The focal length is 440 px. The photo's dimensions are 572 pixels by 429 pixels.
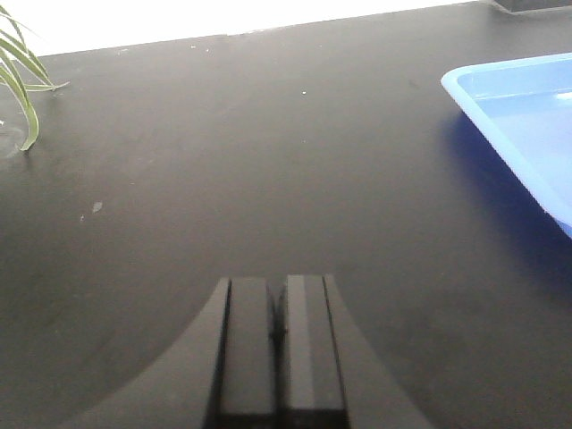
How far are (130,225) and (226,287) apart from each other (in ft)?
0.89

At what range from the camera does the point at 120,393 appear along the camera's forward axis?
0.07 metres

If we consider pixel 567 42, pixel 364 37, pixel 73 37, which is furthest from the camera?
pixel 73 37

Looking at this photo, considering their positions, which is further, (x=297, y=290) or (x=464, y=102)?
(x=464, y=102)

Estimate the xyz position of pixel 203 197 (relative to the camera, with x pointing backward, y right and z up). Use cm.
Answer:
(-37.4, -6.2, -0.2)

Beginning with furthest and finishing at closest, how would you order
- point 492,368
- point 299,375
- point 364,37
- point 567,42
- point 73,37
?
point 73,37, point 364,37, point 567,42, point 492,368, point 299,375

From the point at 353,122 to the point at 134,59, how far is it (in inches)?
16.82

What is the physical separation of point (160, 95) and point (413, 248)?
1.338 feet

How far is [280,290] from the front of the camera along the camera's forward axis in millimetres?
281

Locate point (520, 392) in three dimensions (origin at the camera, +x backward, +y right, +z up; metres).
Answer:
(-0.210, 0.115, -0.093)

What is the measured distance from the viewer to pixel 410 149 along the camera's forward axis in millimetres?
393

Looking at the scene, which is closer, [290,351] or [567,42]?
[290,351]

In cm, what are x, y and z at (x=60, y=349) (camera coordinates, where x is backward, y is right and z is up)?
(-26.4, -12.9, -9.2)

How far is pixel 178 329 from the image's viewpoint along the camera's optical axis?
26.6 cm

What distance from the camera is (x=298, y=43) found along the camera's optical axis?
2.210ft

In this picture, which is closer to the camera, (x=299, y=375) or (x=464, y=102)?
(x=299, y=375)

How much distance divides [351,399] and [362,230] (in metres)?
0.25

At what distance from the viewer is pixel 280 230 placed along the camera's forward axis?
0.33m

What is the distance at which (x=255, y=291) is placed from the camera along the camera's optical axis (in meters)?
0.10

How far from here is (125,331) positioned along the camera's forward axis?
269 mm

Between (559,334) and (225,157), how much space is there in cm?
29.6

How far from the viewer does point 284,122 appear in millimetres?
469

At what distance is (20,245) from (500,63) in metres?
0.47
